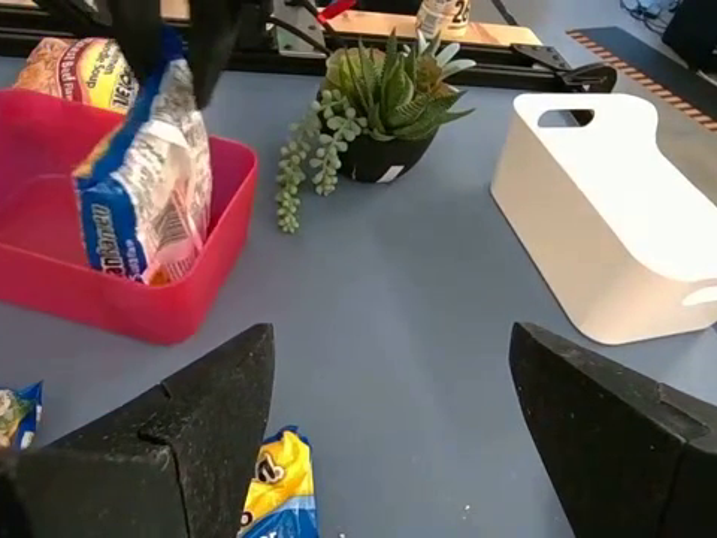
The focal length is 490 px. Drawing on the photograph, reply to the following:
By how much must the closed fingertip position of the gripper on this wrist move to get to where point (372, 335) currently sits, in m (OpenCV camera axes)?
(-0.001, 0.025, 0.204)

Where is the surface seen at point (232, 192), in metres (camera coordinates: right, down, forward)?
(-0.085, -0.052, 0.330)

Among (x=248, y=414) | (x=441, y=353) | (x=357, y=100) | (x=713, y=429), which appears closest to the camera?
(x=713, y=429)

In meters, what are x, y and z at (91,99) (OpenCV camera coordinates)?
(-0.206, -0.131, 0.372)

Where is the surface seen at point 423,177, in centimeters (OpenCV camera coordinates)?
(5.7, -8.1, 42.8)

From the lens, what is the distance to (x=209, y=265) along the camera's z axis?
0.275 metres

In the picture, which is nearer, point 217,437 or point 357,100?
point 217,437

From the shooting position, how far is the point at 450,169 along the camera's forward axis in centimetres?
44.3

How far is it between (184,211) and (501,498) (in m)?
0.224

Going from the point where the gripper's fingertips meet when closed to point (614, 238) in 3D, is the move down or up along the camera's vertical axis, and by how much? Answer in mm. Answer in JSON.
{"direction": "up", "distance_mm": 36}

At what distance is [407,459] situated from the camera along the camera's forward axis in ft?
0.868

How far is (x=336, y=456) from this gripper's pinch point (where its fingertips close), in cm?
17.2

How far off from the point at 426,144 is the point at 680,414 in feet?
1.097

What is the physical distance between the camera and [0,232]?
31.8 centimetres

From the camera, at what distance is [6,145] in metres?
0.328

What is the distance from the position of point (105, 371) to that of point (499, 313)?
0.824 ft

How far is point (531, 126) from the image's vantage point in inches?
14.00

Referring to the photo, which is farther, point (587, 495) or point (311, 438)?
point (311, 438)

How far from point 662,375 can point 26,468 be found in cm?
37.4

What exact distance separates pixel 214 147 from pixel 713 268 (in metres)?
0.309

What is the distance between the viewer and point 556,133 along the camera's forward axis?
1.343 ft

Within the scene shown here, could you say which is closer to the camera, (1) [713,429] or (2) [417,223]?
(1) [713,429]

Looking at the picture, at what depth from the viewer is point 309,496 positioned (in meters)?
0.219

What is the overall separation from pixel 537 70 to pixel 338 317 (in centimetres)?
42.2

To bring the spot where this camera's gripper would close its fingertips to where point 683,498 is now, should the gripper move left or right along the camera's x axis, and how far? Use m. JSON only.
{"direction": "right", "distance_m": 0.029}

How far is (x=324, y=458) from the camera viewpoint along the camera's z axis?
0.846 ft

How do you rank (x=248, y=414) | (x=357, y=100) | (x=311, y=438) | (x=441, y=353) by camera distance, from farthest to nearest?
(x=357, y=100) > (x=441, y=353) > (x=311, y=438) > (x=248, y=414)
